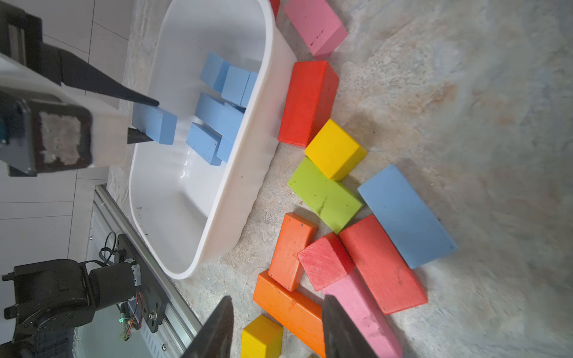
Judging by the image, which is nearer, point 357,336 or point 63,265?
point 357,336

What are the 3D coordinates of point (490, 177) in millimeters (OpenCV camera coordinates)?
(130, -7, 122)

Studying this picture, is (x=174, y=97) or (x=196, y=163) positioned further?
(x=196, y=163)

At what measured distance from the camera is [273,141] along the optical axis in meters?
0.192

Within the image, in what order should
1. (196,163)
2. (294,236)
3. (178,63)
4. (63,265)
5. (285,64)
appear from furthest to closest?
(63,265), (196,163), (178,63), (294,236), (285,64)

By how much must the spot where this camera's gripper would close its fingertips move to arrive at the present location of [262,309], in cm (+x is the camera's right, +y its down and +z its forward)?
(-1.7, 7.2, 12.6)

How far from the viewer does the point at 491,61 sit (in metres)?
0.121

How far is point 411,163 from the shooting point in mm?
145

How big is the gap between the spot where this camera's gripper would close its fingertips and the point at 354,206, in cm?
9.0

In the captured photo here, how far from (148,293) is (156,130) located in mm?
289

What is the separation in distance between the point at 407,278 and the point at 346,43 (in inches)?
6.98

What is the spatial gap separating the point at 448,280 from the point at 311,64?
173 mm

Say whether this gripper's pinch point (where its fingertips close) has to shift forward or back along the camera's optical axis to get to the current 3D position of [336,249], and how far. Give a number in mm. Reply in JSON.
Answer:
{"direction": "forward", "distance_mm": 56}

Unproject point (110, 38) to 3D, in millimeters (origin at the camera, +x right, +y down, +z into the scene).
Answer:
(-388, -328, 465)

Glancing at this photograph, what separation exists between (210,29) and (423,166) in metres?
0.240

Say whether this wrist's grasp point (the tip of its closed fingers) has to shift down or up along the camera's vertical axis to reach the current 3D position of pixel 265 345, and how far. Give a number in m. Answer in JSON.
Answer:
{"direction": "down", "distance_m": 0.082}

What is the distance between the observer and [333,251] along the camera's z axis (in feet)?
0.485

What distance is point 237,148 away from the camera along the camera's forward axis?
151 millimetres

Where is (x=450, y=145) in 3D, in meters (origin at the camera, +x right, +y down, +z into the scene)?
(0.114, -0.027, 0.132)

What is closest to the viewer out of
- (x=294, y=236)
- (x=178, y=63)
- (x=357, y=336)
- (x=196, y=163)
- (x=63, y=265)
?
(x=357, y=336)

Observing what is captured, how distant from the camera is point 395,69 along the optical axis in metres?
0.150

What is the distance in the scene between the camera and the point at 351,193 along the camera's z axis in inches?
6.39

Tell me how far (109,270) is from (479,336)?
0.475 m

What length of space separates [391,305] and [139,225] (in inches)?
10.75

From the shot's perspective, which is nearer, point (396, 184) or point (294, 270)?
point (396, 184)

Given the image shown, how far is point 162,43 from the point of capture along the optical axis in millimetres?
222

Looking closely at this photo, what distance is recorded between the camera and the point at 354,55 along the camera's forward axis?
0.167 m
